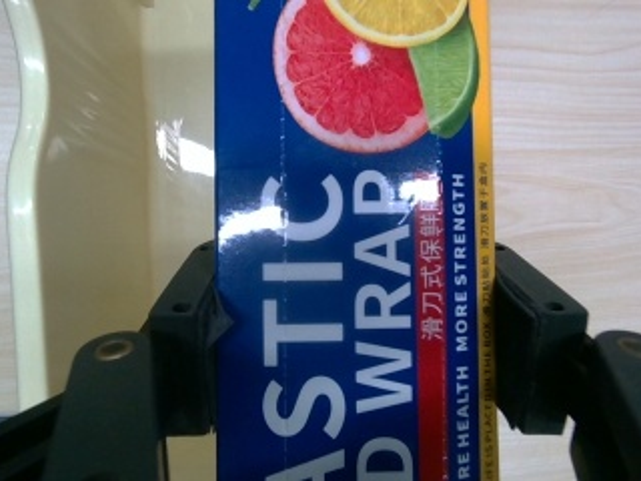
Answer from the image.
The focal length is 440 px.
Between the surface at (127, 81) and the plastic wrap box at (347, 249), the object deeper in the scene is the surface at (127, 81).
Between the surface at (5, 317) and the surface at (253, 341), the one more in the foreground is the surface at (253, 341).
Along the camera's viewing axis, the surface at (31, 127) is 0.155 meters out.
